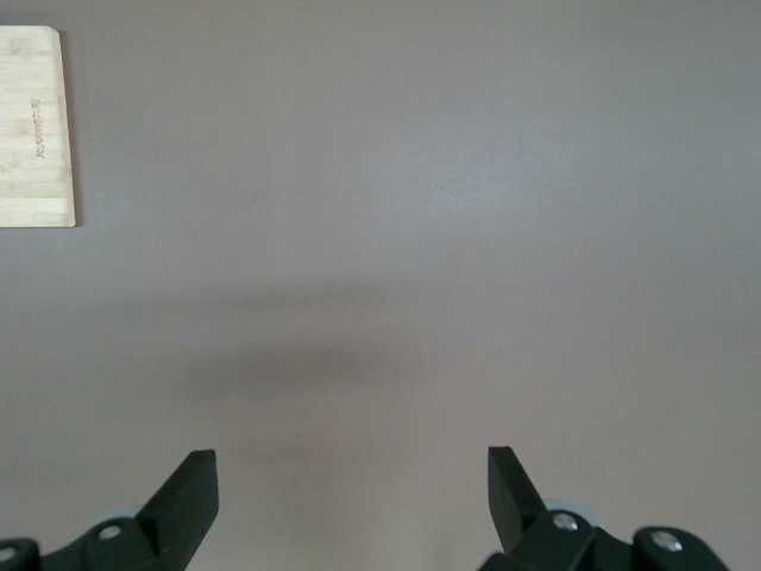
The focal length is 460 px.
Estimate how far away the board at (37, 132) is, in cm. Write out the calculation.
True size ≈ 24.2 cm
Endpoints: (37, 26), (37, 226)
Apparent size = 226 − 26 = 200 px
Distance from the camera = focal length × true size ÷ apparent size = 460 × 24.2 ÷ 200 = 55.7 cm
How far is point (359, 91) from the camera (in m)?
0.568
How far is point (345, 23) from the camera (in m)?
0.559
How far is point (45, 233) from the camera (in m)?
0.594
